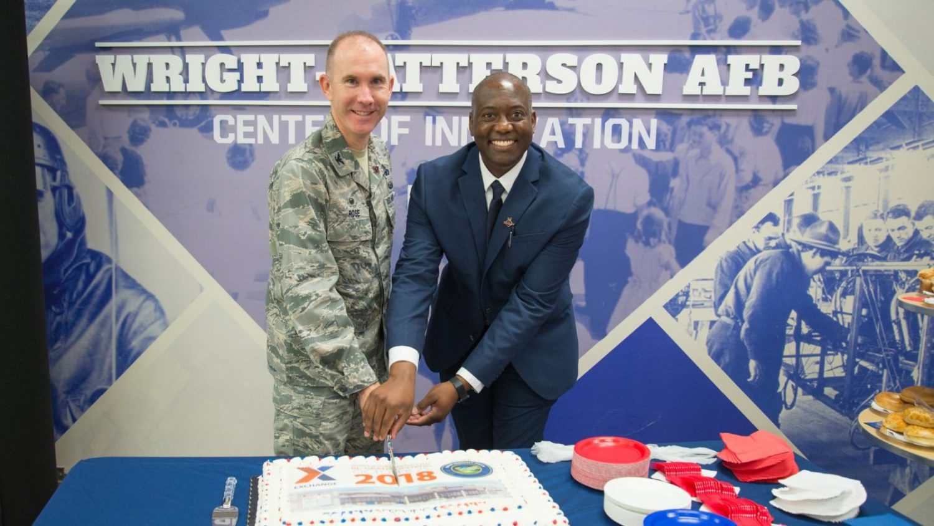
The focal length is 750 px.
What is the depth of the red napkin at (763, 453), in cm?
170.4
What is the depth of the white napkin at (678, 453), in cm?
181.9
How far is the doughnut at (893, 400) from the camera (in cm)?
227.7
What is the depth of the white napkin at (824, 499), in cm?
155.1
